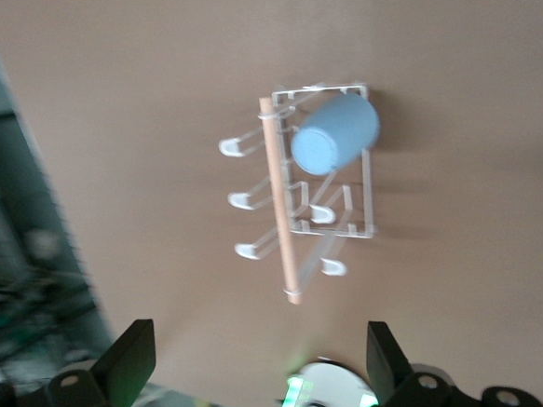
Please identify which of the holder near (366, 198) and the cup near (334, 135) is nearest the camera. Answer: The cup
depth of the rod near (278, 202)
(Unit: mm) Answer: 397mm
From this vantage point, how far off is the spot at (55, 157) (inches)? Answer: 31.8in
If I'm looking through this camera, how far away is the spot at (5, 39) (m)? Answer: 0.724m
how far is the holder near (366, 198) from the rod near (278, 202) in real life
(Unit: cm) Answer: 19.7cm
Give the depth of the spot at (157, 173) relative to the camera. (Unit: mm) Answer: 701mm
